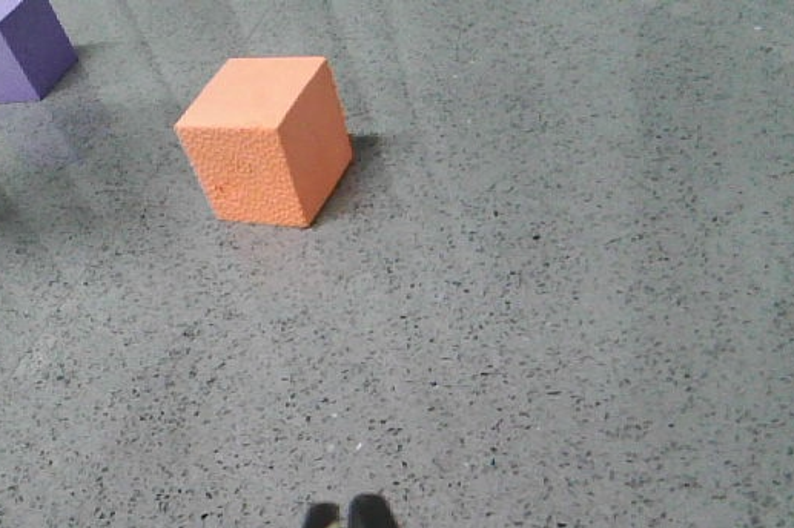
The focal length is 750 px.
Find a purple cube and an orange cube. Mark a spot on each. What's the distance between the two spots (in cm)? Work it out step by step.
Purple cube: at (8, 46), depth: about 54.0 cm
Orange cube: at (264, 137), depth: about 35.7 cm
Offset in the image plane: about 23.1 cm
Depth offset = 54.0 - 35.7 = 18.3 cm
Distance = sqrt(offset in the image plane^2 + depth offset^2) = sqrt(23.1^2 + 18.3^2) = 29.5 cm
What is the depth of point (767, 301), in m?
0.294
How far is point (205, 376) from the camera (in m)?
0.339
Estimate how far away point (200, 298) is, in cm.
37.5
